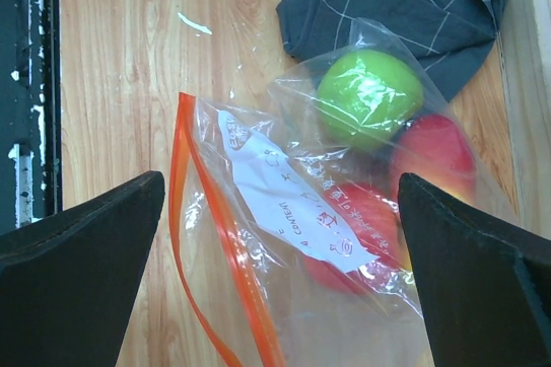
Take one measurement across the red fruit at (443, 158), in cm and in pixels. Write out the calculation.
True size ~ 5.3 cm
Edge pixels: (393, 153), (474, 161)
Apparent size = sqrt((474 - 393)**2 + (161 - 153)**2) = 81 px
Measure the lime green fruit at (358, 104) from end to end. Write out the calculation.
True size ~ 7.6 cm
Edge pixels: (330, 134), (400, 61)
Apparent size = sqrt((400 - 330)**2 + (134 - 61)**2) = 101 px
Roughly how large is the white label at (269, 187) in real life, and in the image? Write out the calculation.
True size ~ 11.7 cm
Edge pixels: (222, 134), (346, 272)
Apparent size = sqrt((346 - 222)**2 + (272 - 134)**2) = 186 px
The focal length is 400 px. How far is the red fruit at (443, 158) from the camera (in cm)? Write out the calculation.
Distance = focal length * true size / apparent size = 400 * 5.3 / 81 = 26.2 cm
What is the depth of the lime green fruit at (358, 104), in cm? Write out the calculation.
Distance = focal length * true size / apparent size = 400 * 7.6 / 101 = 30.1 cm
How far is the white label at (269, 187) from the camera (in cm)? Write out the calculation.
Distance = focal length * true size / apparent size = 400 * 11.7 / 186 = 25.2 cm
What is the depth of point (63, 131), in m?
0.312
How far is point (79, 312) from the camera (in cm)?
9.3
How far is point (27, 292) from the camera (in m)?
0.075
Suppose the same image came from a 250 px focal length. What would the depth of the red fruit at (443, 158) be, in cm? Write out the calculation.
Distance = focal length * true size / apparent size = 250 * 5.3 / 81 = 16.4 cm
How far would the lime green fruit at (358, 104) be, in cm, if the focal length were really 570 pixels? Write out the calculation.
Distance = focal length * true size / apparent size = 570 * 7.6 / 101 = 42.9 cm
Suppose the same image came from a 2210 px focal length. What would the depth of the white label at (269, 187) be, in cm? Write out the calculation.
Distance = focal length * true size / apparent size = 2210 * 11.7 / 186 = 139.0 cm
